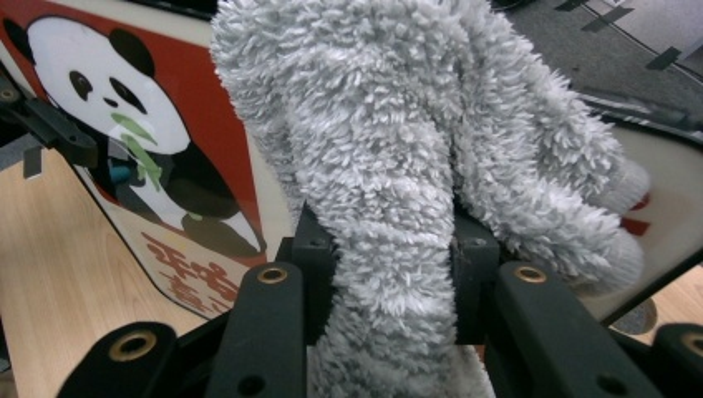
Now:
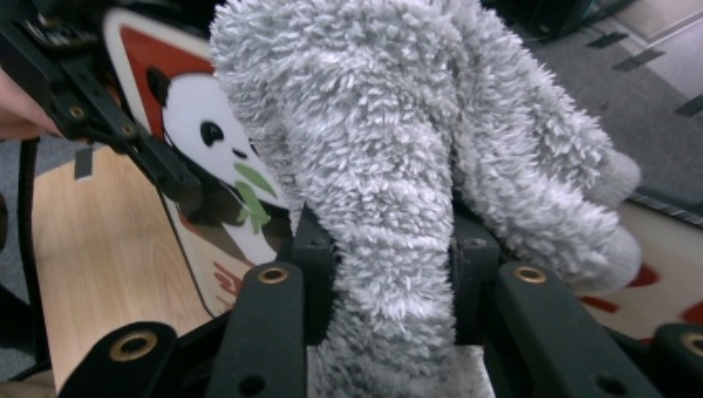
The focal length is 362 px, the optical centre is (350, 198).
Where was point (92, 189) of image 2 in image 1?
[41, 186]
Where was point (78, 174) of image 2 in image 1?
[28, 173]
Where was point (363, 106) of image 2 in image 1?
moved
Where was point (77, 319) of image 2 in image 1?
[32, 312]
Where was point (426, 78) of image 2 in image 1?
moved
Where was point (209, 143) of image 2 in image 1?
[84, 98]
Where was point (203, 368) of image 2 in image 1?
on the gripper
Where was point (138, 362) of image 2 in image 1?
on the gripper
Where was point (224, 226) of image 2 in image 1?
[131, 189]
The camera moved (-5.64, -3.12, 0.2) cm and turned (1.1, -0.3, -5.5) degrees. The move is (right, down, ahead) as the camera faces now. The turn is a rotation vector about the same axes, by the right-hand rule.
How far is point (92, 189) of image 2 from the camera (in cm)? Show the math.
Match in image 1: (41, 186)
Lens distortion: small
Without the rotation = (41, 186) rotated by (-1.1, 0.3, 5.5) degrees = (47, 164)
Disparity in x = 47 - 92 = -45 px
Pixels from centre = 47 - 350 = -303 px
Depth = (focal length * move right - pixels from centre * move ahead) / disparity = (362 * (-5.64) - (-303) * 0.2) / (-45) = (-2041.68 - (-60.6)) / (-45) = -1981.08 / (-45) = 44.0 cm
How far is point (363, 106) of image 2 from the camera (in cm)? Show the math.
Match in image 1: it moved, so can't triangulate
Estimated depth ~ 7.6 cm
